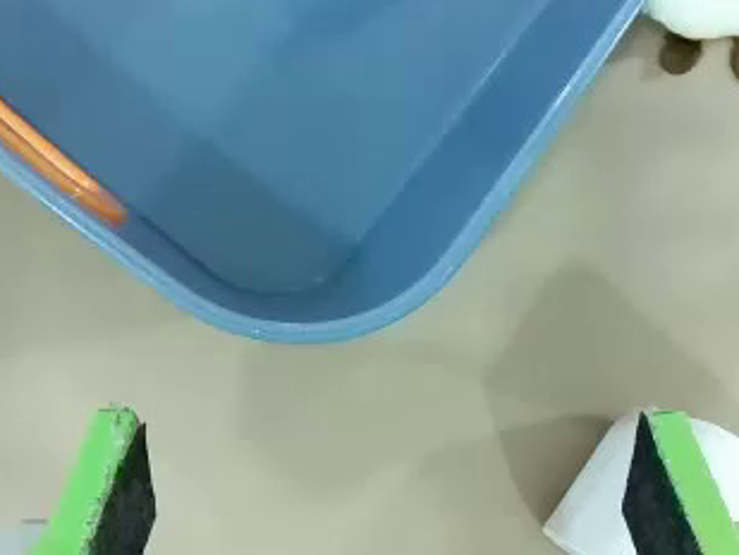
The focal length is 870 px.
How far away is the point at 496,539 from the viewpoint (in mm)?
262

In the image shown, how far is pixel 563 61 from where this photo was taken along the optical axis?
184 millimetres

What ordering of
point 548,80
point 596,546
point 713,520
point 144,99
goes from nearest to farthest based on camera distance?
point 713,520 → point 548,80 → point 144,99 → point 596,546

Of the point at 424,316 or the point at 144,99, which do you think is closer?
the point at 144,99

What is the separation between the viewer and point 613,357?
0.27m

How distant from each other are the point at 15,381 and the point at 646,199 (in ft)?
0.67

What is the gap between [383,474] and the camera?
0.841 ft

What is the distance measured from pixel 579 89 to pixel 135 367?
149mm

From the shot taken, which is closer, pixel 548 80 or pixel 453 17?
pixel 548 80

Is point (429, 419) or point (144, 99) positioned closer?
point (144, 99)

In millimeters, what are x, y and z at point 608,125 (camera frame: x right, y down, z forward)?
(78, -48, 272)

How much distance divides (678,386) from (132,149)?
0.613 ft

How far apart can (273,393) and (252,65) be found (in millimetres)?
95

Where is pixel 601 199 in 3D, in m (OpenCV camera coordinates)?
(0.074, -0.024, 0.271)

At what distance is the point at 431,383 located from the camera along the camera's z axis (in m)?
0.26

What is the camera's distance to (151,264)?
6.24 inches

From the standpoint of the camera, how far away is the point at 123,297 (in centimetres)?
24.5

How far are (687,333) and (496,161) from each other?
0.13 metres

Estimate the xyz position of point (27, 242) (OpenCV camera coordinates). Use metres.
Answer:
(-0.100, -0.009, 0.240)

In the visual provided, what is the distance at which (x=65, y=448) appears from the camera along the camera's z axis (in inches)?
9.48

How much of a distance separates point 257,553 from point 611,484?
4.35 inches

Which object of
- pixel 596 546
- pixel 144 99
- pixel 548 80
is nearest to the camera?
pixel 548 80

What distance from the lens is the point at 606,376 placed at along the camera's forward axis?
0.885 ft
